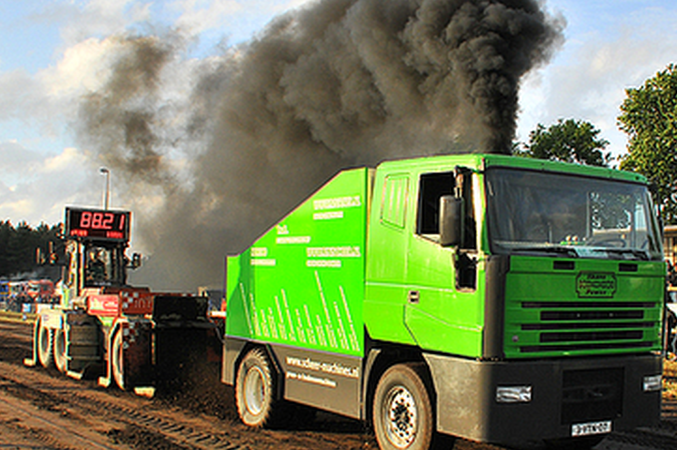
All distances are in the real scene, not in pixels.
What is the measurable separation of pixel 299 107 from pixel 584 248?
27830 mm

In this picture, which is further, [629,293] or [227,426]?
[227,426]

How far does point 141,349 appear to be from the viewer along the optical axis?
12.9 metres

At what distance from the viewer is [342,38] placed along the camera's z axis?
3165 cm

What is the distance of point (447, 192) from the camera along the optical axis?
22.4ft

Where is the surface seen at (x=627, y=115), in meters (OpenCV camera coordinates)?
(16.64, -6.36, 42.12)

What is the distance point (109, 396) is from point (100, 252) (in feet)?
17.7

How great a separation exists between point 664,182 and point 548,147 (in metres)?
9.58

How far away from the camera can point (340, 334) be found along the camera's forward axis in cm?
801

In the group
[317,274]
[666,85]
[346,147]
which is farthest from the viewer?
[666,85]

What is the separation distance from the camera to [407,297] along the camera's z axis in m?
7.00

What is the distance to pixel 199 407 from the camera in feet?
36.7

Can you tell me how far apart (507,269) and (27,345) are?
68.4ft

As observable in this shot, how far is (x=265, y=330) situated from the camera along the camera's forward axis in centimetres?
959

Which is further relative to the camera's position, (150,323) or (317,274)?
(150,323)

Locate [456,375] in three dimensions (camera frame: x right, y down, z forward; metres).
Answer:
(1.03, 1.31, 6.40)

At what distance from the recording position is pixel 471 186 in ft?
21.3

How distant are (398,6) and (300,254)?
21.0 meters

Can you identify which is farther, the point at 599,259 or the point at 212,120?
the point at 212,120

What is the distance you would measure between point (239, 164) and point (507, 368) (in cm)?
3087

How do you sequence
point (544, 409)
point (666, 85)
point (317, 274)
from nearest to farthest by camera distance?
point (544, 409), point (317, 274), point (666, 85)

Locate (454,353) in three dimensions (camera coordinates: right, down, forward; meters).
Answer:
(1.02, 1.13, 6.46)

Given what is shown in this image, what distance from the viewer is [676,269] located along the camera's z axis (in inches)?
399
